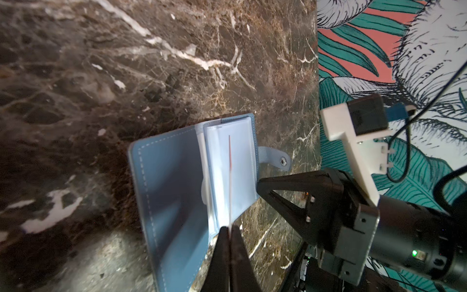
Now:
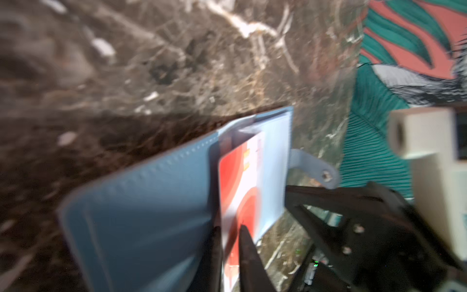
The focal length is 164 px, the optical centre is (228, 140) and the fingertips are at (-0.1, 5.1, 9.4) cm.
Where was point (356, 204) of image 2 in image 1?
[308, 181]
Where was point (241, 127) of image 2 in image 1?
[209, 127]
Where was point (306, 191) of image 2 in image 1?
[274, 179]
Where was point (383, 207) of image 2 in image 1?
[327, 179]
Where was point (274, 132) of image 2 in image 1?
[237, 131]
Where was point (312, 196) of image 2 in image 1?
[279, 182]
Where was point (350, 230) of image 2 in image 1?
[308, 202]
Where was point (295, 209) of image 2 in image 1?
[269, 196]
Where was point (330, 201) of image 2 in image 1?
[291, 182]
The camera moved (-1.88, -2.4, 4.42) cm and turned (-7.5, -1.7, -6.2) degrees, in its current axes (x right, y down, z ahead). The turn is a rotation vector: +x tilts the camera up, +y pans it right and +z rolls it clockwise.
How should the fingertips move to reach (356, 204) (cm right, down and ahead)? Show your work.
Match in image 1: (308, 181)
Lens distortion: small
Corrected for the turn = (308, 181) rotated by (7.5, 1.7, 6.2) degrees = (308, 168)
Disparity in x = 308 − 356 = -48 px
Pixels from centre = 308 − 228 = 80 px
Depth = (focal length × move right − pixels from centre × move ahead) / disparity = (164 × (-1.88) − 80 × 4.42) / (-48) = (-308.32 − 353.6) / (-48) = -661.92 / (-48) = 13.8 cm
Right of the camera ≈ 10.8 cm
Down from the camera ≈ 5.0 cm
From the fingertips = (right, down, depth) − fingertips = (10.8, 5.0, 13.8) − (-0.1, 5.1, 9.4) = (10.9, -0.1, 4.4) cm
If I closed now, would that point be between the fingertips? no
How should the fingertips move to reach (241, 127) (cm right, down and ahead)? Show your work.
Match in image 1: (209, 127)
Lens distortion: small
Corrected for the turn = (209, 127) rotated by (7.5, 1.7, 6.2) degrees = (216, 103)
Disparity in x = 216 − 241 = -25 px
Pixels from centre = 216 − 228 = -12 px
Depth = (focal length × move right − pixels from centre × move ahead) / disparity = (164 × (-1.88) − (-12) × 4.42) / (-25) = (-308.32 − (-53.04)) / (-25) = -255.28 / (-25) = 10.2 cm
Right of the camera = (x − centre x) × depth / focal length = (241 − 228) × 10.2 / 164 = 0.8 cm
Down from the camera = (y − centre y) × depth / focal length = (127 − 140) × 10.2 / 164 = -0.8 cm
From the fingertips = (right, down, depth) − fingertips = (0.8, -0.8, 10.2) − (-0.1, 5.1, 9.4) = (0.9, -5.9, 0.8) cm
If I closed now, would that point be between the fingertips? no
